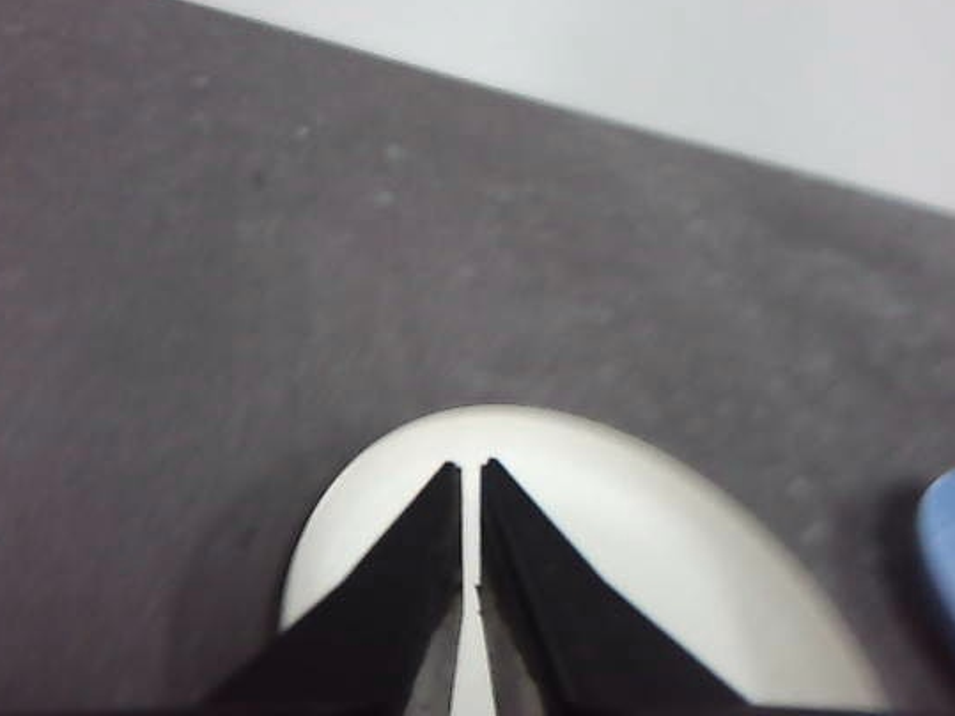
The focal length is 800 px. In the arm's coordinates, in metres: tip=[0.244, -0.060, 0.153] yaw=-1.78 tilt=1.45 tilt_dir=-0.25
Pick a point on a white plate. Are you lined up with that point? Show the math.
White plate: pixel (654, 557)
Going straight down, the gripper lands: below the picture
Offset right in the picture ~ 0.115 m
Offset up in the picture ~ 0.136 m
Picture right, in the arm's axes = (cos(yaw), sin(yaw)) = (cos(-1.78), sin(-1.78)) = (-0.208, -0.978)
Picture up, in the arm's axes = (-sin(yaw), cos(yaw)) = (0.978, -0.208)
Move = offset right * picture right + offset up * picture up = 0.115 * (-0.208, -0.978) + 0.136 * (0.978, -0.208) = (0.109, -0.141) m
Target = tip + move = (0.244, -0.060) + (0.109, -0.141) = (0.353, -0.201) m
Length of the move = sqrt(0.109**2 + (-0.141)**2) = 0.178 m
Lined up (within 0.02 m)? 0.178 >= 0.02, so no
